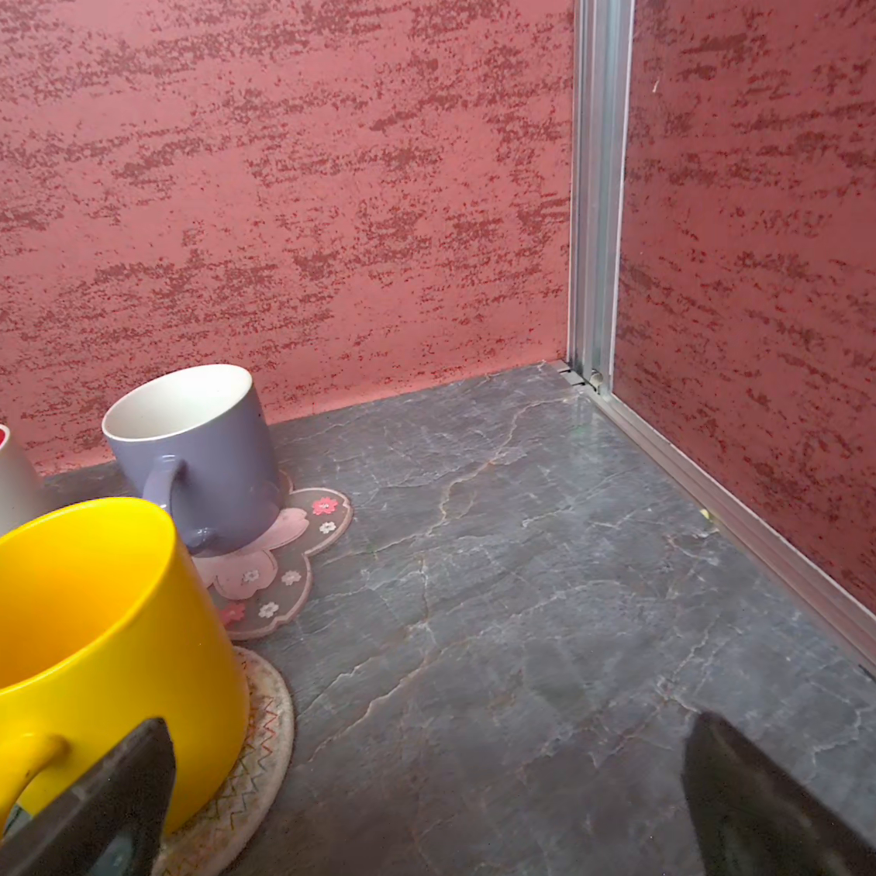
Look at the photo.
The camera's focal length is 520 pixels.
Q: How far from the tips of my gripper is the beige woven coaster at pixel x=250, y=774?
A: 0.154 metres
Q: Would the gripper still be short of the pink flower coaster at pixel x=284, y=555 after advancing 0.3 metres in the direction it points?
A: no
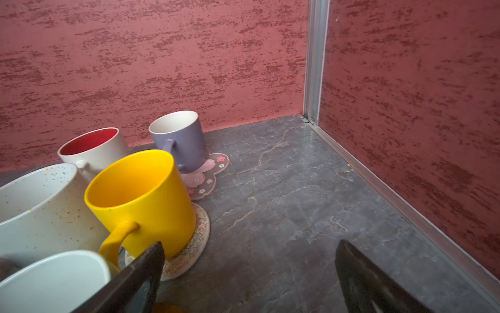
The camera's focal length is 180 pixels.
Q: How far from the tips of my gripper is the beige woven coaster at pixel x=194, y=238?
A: 0.153 metres
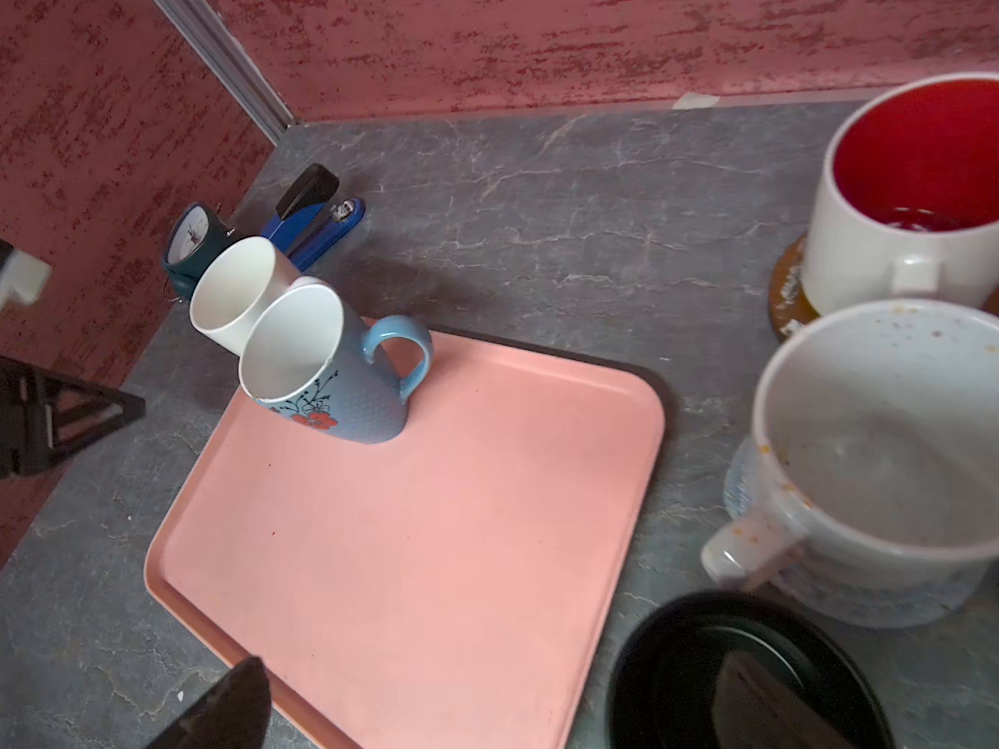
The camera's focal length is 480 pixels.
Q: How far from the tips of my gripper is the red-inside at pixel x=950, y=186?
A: 0.315 metres
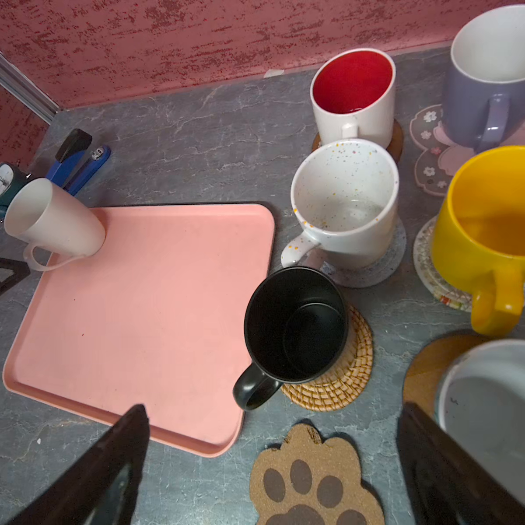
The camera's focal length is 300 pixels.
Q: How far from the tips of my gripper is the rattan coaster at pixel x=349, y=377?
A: 0.211 metres
